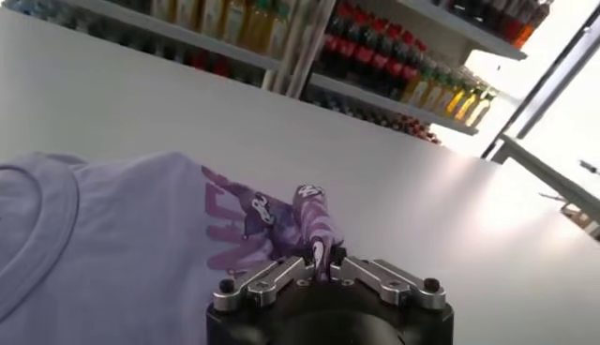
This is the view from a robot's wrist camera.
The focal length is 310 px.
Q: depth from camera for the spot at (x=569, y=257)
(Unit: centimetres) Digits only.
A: 52.2
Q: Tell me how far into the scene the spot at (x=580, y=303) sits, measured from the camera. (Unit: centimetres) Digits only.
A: 41.7
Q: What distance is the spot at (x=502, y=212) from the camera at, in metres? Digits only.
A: 0.561
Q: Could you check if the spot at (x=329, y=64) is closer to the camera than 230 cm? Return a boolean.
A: true
